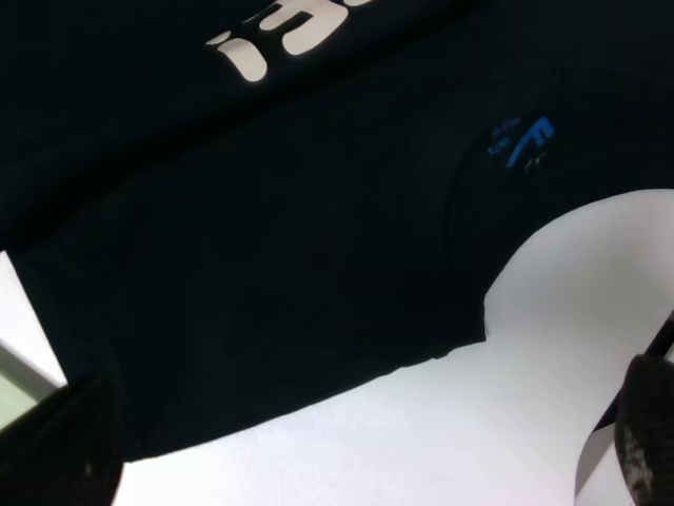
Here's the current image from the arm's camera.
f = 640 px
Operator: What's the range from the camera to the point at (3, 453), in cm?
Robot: 9.2 cm
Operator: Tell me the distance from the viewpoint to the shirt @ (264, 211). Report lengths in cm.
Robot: 30.7 cm
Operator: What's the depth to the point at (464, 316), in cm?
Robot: 32.0 cm
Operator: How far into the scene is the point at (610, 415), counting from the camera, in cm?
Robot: 32.9 cm
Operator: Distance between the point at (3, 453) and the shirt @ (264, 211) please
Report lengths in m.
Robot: 0.221 m
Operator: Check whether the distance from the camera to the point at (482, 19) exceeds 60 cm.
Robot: no
